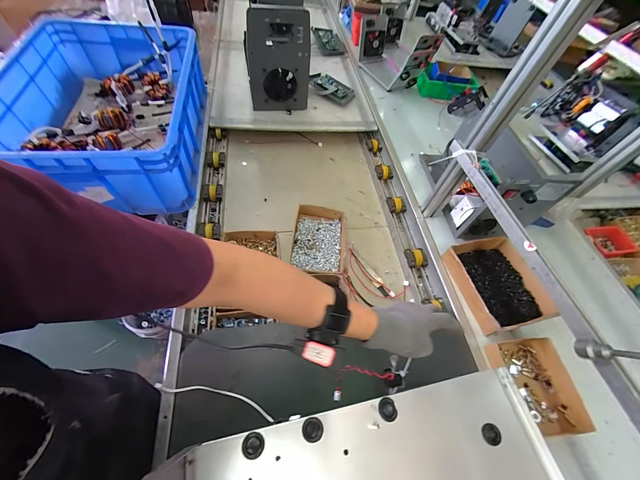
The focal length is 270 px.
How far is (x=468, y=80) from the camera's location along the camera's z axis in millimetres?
1150

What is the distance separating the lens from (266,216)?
2.689ft

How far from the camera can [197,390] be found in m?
0.493

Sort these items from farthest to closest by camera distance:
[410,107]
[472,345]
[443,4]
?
1. [443,4]
2. [410,107]
3. [472,345]

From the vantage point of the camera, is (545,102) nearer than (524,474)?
No

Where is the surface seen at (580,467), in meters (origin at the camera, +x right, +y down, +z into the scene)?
(0.484, 0.423, 0.507)

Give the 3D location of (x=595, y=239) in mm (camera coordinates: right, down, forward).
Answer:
(932, -1, 922)

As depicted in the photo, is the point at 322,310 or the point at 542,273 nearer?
the point at 322,310

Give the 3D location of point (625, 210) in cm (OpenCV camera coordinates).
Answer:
(112.1, -10.8, 100.1)

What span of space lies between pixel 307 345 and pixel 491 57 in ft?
6.652

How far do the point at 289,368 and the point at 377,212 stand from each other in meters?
0.552

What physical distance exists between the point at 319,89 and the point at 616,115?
1209 mm

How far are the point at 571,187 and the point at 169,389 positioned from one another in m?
0.922

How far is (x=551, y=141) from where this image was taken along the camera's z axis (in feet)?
3.357

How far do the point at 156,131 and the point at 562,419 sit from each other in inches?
48.52

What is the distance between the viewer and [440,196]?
72.6cm

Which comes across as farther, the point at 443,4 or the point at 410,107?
the point at 443,4

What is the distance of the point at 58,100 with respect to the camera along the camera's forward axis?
2.609 feet

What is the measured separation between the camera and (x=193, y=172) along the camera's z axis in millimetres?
777

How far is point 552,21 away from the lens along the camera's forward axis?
419 mm

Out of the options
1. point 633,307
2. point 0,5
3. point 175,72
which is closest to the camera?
point 633,307

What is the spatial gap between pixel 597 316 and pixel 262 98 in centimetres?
117.2

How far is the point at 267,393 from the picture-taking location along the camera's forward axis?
1.621ft
